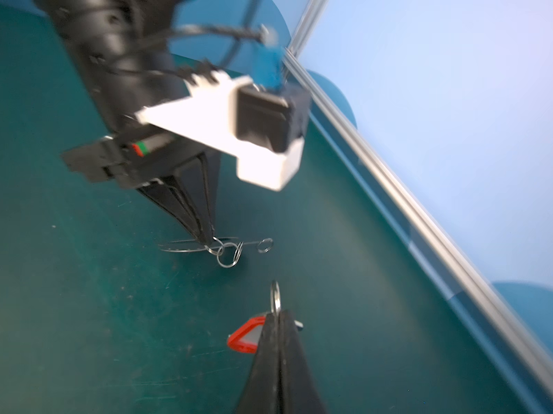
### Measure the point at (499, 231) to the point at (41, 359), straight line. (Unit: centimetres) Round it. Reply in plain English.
About 67 cm apart.

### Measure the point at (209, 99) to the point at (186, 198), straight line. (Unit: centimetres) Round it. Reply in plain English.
About 7 cm apart.

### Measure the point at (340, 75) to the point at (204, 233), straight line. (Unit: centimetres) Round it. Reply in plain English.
About 65 cm apart.

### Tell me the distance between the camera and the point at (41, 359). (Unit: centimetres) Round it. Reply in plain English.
Its depth is about 19 cm.

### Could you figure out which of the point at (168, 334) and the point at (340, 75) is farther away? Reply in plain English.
That's the point at (340, 75).

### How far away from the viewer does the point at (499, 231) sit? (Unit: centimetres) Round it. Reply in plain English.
45 cm from the camera.

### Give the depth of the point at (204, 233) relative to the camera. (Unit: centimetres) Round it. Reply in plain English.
19 cm.

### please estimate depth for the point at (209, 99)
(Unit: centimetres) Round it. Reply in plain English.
Around 11 cm.

